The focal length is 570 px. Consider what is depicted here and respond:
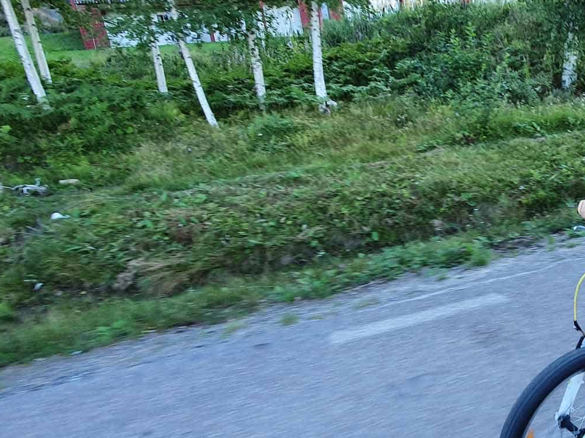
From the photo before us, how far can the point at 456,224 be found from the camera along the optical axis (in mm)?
5778

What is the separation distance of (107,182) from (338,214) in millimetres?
4131

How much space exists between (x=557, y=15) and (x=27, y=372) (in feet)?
37.5

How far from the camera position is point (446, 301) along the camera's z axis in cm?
417

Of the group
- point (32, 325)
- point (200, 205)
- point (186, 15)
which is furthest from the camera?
point (186, 15)

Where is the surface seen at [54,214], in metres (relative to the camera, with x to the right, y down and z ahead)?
(-2.55, -0.05, 6.77)

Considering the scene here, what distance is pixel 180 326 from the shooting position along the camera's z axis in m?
4.44

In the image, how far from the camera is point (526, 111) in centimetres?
929

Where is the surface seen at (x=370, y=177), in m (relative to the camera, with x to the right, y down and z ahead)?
(0.94, -0.49, 6.69)

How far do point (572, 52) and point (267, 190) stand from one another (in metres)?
8.54

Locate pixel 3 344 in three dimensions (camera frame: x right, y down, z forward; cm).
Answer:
(-196, 87, 435)

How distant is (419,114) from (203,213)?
5845mm

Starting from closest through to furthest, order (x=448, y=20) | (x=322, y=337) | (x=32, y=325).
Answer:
1. (x=322, y=337)
2. (x=32, y=325)
3. (x=448, y=20)

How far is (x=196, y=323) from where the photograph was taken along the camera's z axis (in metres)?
4.46

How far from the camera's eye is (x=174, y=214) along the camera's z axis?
5961mm

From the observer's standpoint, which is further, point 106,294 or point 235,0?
point 235,0

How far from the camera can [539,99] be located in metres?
10.9

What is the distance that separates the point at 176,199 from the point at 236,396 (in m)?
3.58

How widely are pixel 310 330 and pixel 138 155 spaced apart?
6.33 meters

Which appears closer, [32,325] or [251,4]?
[32,325]

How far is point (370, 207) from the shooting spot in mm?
5855

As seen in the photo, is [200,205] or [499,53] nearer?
[200,205]

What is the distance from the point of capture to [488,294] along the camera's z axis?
4163mm
